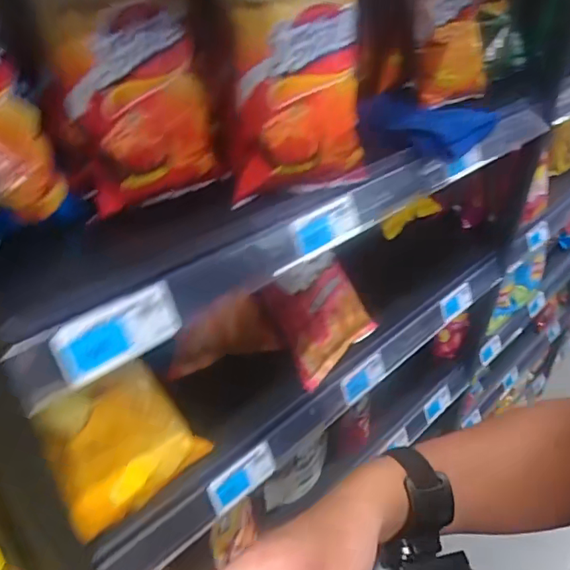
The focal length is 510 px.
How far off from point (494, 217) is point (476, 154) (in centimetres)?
36.1

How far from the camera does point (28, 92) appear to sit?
1.277ft

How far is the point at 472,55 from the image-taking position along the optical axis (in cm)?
70.6

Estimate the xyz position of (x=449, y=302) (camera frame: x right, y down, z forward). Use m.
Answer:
(0.262, 0.027, 0.809)

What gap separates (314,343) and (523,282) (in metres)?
0.668

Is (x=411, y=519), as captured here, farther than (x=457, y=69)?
No

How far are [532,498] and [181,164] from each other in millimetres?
390

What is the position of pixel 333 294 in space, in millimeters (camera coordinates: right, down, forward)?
(62, 11, 650)

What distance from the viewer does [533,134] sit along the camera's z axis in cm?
74.2

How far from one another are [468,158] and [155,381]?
0.430m

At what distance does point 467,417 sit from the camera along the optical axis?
4.175ft

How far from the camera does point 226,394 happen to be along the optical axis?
0.641 meters

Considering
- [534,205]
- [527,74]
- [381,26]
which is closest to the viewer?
[381,26]

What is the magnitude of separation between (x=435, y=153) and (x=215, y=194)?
0.794 ft

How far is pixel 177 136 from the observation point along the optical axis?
1.475 ft

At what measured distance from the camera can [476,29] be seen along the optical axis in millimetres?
701

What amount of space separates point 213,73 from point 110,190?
0.176 m

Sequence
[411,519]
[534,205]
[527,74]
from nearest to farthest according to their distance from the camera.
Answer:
[411,519]
[527,74]
[534,205]

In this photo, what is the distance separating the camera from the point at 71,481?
0.450m

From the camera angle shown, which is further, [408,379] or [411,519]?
[408,379]

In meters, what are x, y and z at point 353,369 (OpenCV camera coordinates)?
(0.091, 0.111, 0.680)

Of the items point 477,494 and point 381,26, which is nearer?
point 477,494

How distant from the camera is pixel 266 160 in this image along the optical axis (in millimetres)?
442
